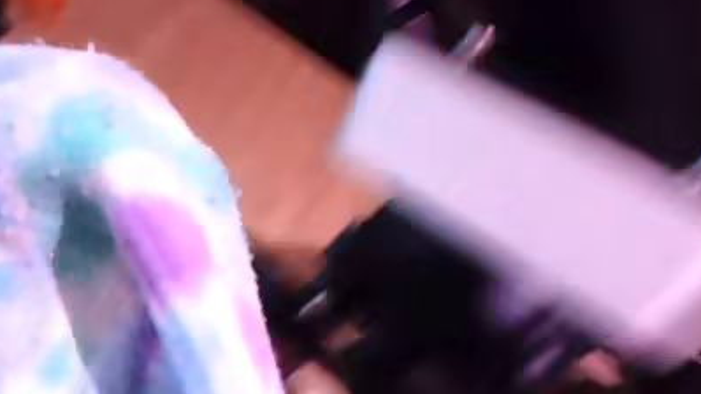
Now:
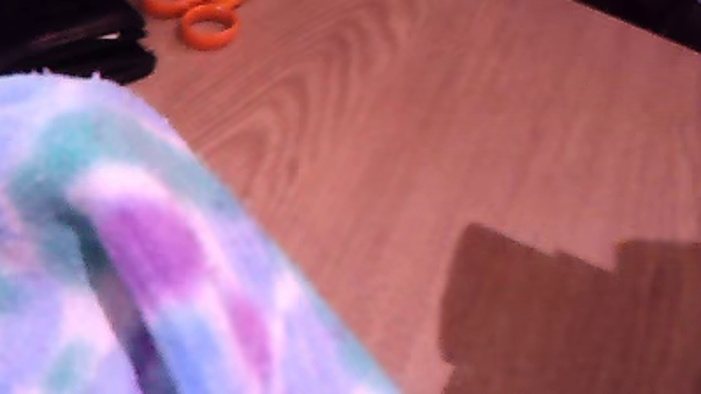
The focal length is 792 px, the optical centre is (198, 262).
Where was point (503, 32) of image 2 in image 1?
[226, 42]
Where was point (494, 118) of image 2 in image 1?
[209, 95]
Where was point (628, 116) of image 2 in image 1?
[284, 105]
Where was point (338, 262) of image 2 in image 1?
hidden
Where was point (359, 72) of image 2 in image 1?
[135, 54]
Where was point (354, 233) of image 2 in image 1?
hidden
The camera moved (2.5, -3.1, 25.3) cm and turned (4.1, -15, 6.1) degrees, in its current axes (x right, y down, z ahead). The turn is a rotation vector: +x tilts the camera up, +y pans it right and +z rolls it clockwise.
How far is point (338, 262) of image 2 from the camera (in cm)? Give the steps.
Match in image 1: hidden, so can't triangulate
Estimated depth ~ 30.3 cm
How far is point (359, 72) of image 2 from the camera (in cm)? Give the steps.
Match in image 1: (135, 54)
Lens distortion: small
Without the rotation = (135, 54) rotated by (-4.1, 15, -6.1) degrees = (324, 109)
Parallax in y = 109 - 72 = 37 px
Pixels from centre = 109 - 262 = -153 px
Depth = (focal length * move down - pixels from centre * move ahead) / parallax = (792 * (-3.1) - (-153) * 25.3) / 37 = (-2455.2 - (-3870.9)) / 37 = 1415.7 / 37 = 38.3 cm
